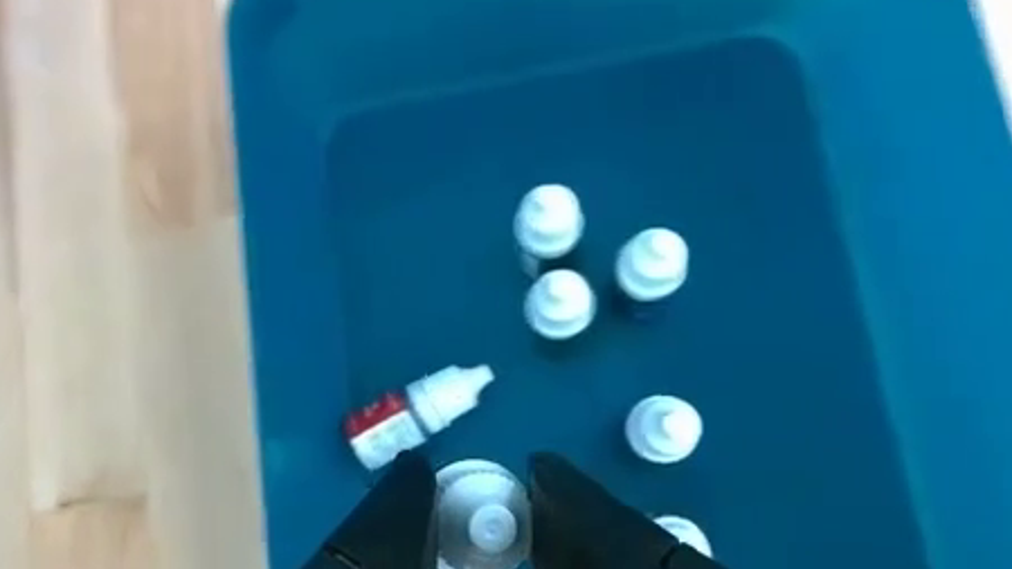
Q1. Is the small bottle near column 390, row 426 small enough across to fit a 2 inches opening?
A1. Yep.

Q2. Is the white cap near column 558, row 306 small enough across to fit a 0.35 inches opening?
A2. Nope.

Q3. How long is the small bottle near column 390, row 426 in actual size?
A3. 2.0 inches.

